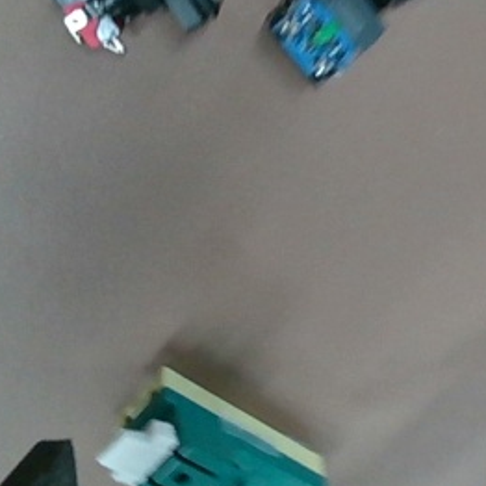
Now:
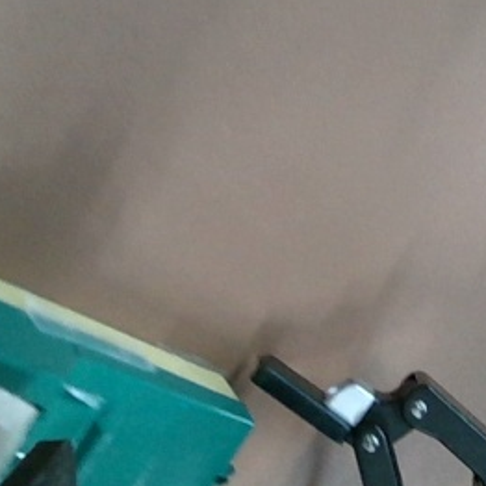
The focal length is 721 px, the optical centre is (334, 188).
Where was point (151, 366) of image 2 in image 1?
[277, 452]
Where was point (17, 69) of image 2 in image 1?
[237, 304]
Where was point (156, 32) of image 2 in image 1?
[309, 290]
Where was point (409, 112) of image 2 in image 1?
[461, 335]
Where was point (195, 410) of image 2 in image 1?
[294, 482]
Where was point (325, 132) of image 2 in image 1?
[402, 342]
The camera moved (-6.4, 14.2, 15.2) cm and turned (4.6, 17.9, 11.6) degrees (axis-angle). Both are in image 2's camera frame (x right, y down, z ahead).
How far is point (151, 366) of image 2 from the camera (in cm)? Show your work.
Match in image 1: (277, 452)
Lens distortion: small
Corrected for the turn = (277, 452) rotated by (-4.6, -17.9, -11.6) degrees = (100, 571)
Parallax in y = 571 − 366 = 205 px
Pixels from centre = 571 − 188 = 383 px
Depth = (focal length × move down − pixels from centre × move ahead) / parallax = (721 × 14.2 − 383 × 15.2) / 205 = (10238.2 − 5821.6) / 205 = 4416.6 / 205 = 21.5 cm
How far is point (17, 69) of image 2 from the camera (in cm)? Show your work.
Match in image 1: (237, 304)
Lens distortion: small
Corrected for the turn = (237, 304) rotated by (-4.6, -17.9, -11.6) degrees = (22, 422)
Parallax in y = 422 − 69 = 353 px
Pixels from centre = 422 − 188 = 234 px
Depth = (focal length × move down − pixels from centre × move ahead) / parallax = (721 × 14.2 − 234 × 15.2) / 353 = (10238.2 − 3556.8) / 353 = 6681.4 / 353 = 18.9 cm
